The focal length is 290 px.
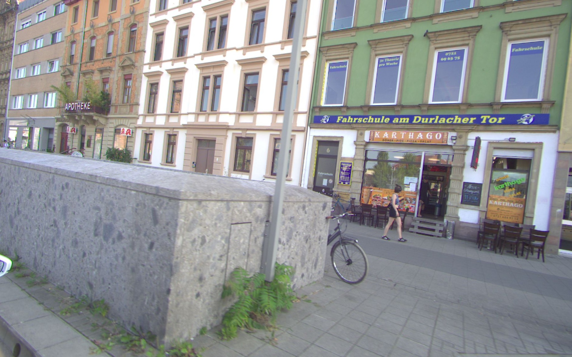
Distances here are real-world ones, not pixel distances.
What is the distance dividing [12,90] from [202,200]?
46.1 m

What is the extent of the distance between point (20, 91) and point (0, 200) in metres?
40.4

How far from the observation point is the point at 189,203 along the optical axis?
2.28 meters

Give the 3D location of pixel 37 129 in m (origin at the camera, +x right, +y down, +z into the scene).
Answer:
(-25.71, -5.67, 30.28)

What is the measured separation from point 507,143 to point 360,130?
17.3 feet

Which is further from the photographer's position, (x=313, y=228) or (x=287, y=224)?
(x=313, y=228)

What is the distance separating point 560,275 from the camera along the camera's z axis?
23.0ft

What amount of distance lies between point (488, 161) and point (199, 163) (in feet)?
49.0

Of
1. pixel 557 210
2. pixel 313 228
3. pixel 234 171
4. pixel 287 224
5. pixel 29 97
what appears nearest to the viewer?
pixel 287 224

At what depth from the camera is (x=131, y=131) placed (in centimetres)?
2143

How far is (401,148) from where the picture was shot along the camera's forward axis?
12.3m

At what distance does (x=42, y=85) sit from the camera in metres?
30.1

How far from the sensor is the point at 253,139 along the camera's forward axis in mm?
15967

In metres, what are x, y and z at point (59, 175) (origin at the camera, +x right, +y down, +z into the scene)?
(-2.47, -0.12, 3.19)

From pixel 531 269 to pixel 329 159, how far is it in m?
8.45

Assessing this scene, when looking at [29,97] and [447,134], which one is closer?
[447,134]

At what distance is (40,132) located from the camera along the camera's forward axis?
30.1 m

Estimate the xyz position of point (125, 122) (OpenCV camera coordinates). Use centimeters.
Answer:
(-1214, -463, 2204)

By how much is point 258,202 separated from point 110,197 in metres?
1.35

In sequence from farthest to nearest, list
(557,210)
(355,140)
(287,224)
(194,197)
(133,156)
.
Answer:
(133,156), (355,140), (557,210), (287,224), (194,197)

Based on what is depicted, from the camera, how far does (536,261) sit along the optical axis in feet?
27.2

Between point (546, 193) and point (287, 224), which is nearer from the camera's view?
point (287, 224)

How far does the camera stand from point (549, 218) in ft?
31.4
